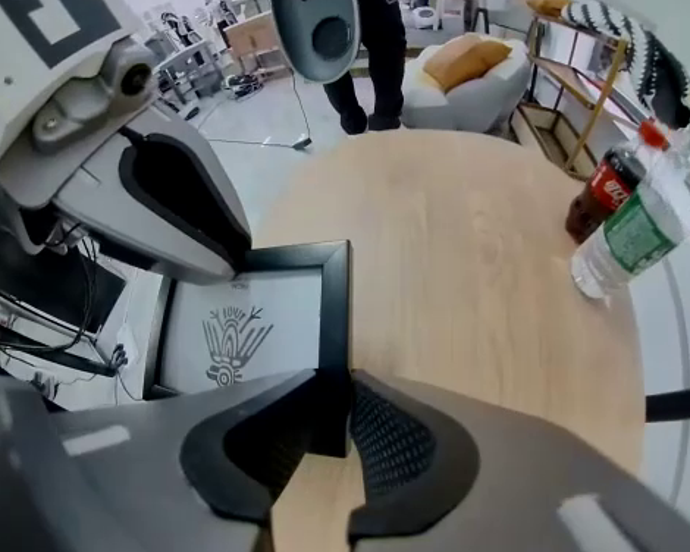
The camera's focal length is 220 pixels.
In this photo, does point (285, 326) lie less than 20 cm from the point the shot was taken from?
Yes.
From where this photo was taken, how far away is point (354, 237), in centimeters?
Approximately 27 cm.
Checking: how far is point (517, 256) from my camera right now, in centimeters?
Approximately 22 cm.
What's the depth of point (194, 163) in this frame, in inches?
Approximately 4 in.
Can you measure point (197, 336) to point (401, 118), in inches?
Approximately 55 in.
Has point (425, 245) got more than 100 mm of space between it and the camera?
Yes.
